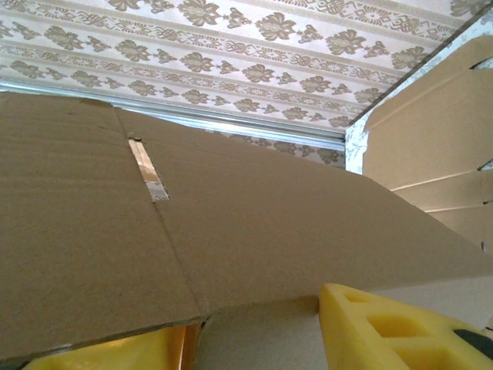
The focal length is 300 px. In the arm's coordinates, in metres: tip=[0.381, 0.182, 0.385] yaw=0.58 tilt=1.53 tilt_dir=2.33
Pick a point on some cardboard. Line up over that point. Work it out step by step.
Cardboard: at (257, 227)
Spot straight below the gripper: (292, 303)
Offset right in the image ~ 0.001 m
Offset up in the image ~ 0.031 m
Image right, in the arm's axes = (cos(yaw), sin(yaw)) = (cos(0.58), sin(0.58)) = (0.836, 0.548)
Image up, in the arm's axes = (-sin(yaw), cos(yaw)) = (-0.548, 0.836)
Move = offset right * image right + offset up * image up = 0.001 * (0.836, 0.548) + 0.031 * (-0.548, 0.836) = (-0.016, 0.026) m
Target = tip + move = (0.381, 0.182) + (-0.016, 0.026) = (0.365, 0.208) m
Distance to move = sqrt((-0.016)**2 + 0.026**2) = 0.031 m
Lined up to begin with (within 0.02 m)? 0.031 >= 0.02, so no
